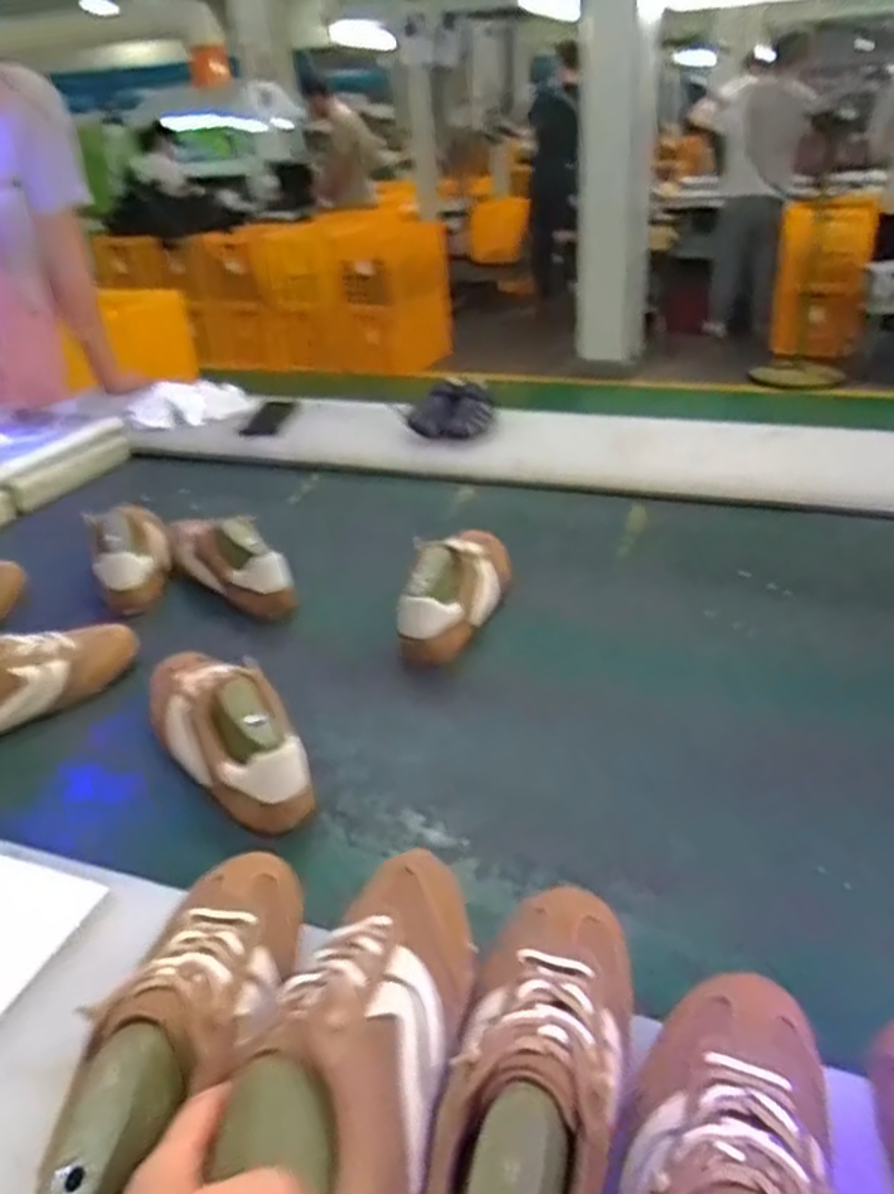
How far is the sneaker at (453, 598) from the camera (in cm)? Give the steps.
Opposite edges: (479, 530), (427, 666)
Actual size across the view ≈ 16.7 cm
Size in pixels = √((479 - 427)² + (666 - 530)²) = 146 px
Focal length ≈ 860 px
Depth = focal length · actual size / size in pixels = 860 · 16.7 / 146 = 98.4 cm
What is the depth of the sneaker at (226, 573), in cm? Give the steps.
Opposite edges: (170, 523), (296, 607)
Actual size across the view ≈ 19.1 cm
Size in pixels = √((296 - 170)² + (607 - 523)²) = 151 px
Depth = focal length · actual size / size in pixels = 860 · 19.1 / 151 = 108.8 cm
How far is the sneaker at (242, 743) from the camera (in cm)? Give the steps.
Opposite edges: (176, 653), (293, 829)
Actual size across the view ≈ 19.2 cm
Size in pixels = √((293 - 176)² + (829 - 653)²) = 211 px
Depth = focal length · actual size / size in pixels = 860 · 19.2 / 211 = 78.3 cm
